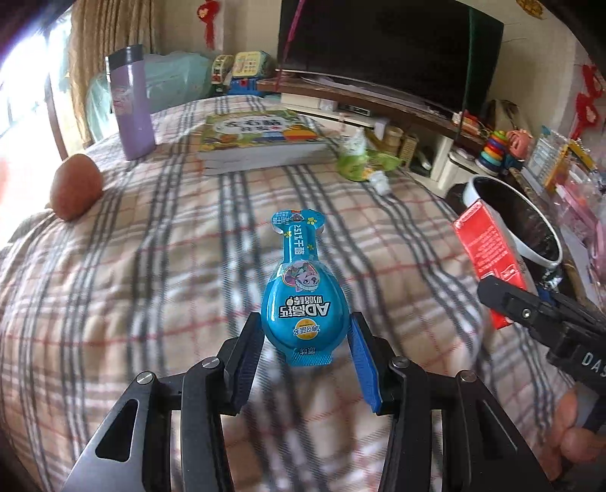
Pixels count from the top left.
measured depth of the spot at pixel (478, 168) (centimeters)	85
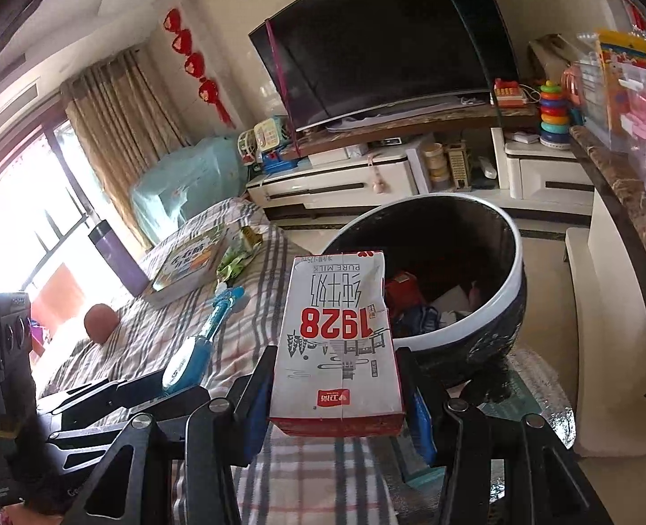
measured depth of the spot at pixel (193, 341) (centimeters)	16
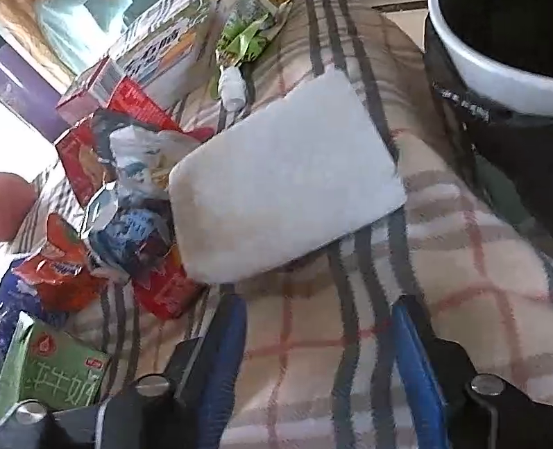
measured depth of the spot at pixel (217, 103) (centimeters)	30
